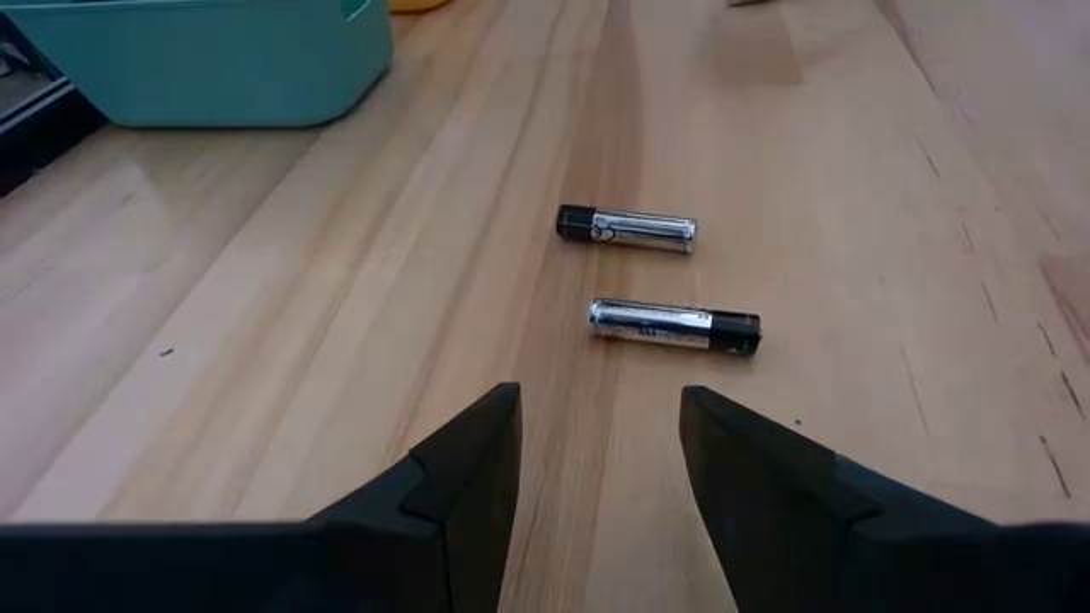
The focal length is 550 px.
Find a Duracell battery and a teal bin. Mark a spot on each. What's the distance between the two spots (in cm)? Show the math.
Duracell battery: at (721, 331), depth ≈ 13.7 cm
Teal bin: at (176, 62), depth ≈ 22.9 cm
Difference in the image plane ≈ 22.7 cm
Depth difference = 22.9 − 13.7 = 9.2 cm
Total distance = √(difference in the image plane² + depth difference²) = √(22.7² + 9.2²) = 24.5 cm
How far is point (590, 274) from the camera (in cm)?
16.7
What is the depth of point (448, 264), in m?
0.18
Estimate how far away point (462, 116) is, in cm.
24.5
